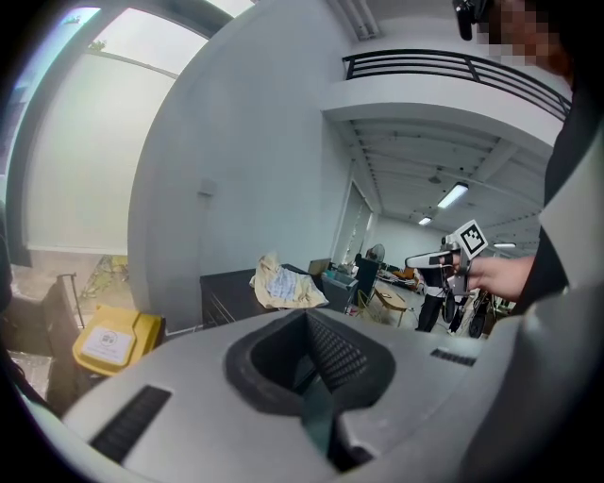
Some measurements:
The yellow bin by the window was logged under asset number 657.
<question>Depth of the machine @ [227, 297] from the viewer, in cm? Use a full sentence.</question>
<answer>The scene depth at the machine @ [227, 297] is 45.6 cm.</answer>
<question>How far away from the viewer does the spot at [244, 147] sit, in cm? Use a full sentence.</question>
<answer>Seen from the camera, the spot at [244, 147] lies at a depth of 75.3 cm.</answer>
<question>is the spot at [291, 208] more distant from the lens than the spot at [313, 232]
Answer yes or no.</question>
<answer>No.</answer>
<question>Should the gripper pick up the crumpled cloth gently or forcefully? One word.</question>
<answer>Gently</answer>
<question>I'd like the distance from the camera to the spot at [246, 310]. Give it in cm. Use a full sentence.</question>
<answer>Along the camera's viewing axis, the spot at [246, 310] is 42.1 cm out.</answer>
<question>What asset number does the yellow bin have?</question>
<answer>The yellow bin's asset number is 657.</answer>
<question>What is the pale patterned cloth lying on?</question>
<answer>It's lying on top of a dark table or cabinet.</answer>
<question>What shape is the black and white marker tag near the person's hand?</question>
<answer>Square</answer>
